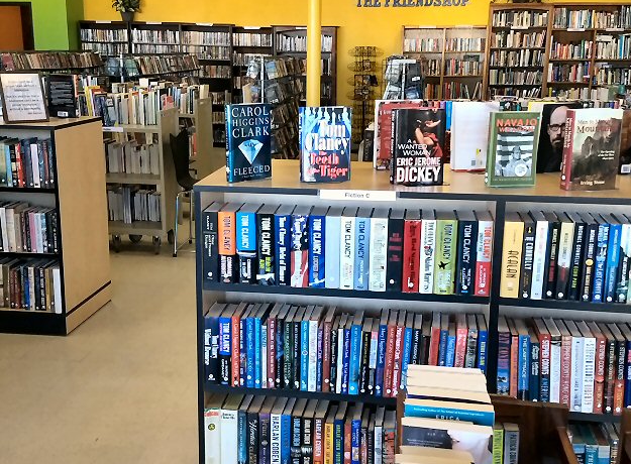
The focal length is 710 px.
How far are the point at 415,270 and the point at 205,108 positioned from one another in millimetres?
5776

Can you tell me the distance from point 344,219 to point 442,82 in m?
10.3

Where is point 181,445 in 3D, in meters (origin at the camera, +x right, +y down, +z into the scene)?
(-0.63, 1.00, 3.32)

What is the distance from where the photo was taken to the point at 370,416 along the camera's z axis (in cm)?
273

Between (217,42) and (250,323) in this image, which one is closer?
(250,323)

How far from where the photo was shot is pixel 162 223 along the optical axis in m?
6.41

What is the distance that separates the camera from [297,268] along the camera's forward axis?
100 inches

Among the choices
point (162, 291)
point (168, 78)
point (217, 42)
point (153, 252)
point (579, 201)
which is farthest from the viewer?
point (217, 42)

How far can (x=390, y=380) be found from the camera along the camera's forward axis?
8.55 ft

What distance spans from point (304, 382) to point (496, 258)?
842 mm

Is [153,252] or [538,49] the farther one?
[538,49]

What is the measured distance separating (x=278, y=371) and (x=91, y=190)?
2659 millimetres

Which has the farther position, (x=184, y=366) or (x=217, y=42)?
(x=217, y=42)

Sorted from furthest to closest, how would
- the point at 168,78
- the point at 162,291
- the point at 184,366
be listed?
the point at 168,78 > the point at 162,291 > the point at 184,366

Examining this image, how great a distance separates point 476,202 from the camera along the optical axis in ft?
8.79

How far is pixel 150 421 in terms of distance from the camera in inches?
139

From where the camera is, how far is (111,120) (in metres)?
6.34

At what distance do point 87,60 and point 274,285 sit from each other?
10493 millimetres

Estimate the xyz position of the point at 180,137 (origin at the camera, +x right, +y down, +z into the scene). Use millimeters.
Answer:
(-1206, -843, 6282)

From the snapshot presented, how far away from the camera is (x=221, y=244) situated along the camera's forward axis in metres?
2.58

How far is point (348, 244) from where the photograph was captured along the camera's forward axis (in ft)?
8.23

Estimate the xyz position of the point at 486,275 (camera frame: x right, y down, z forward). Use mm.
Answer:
(592, 152, 2464)

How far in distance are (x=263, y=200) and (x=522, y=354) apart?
1114 millimetres
